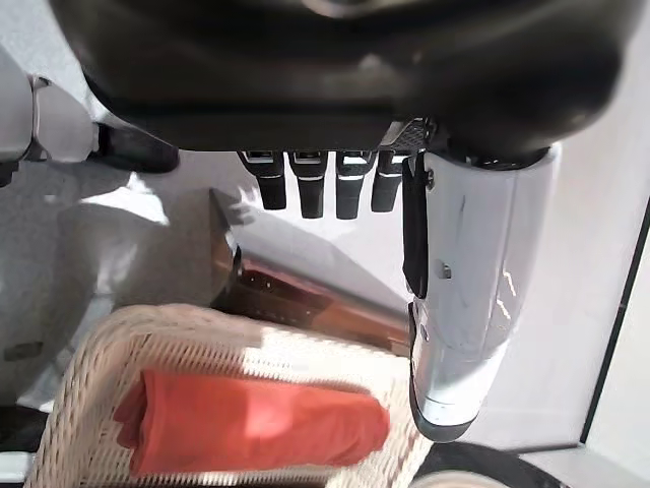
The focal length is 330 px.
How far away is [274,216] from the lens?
26.81 inches

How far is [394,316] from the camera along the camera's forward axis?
0.402m

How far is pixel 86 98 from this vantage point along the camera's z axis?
0.518 m

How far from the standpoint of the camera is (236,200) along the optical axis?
0.640 meters

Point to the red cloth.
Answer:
(254,433)

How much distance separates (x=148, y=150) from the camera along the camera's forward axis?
0.546 metres

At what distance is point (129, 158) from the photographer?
53.3 cm
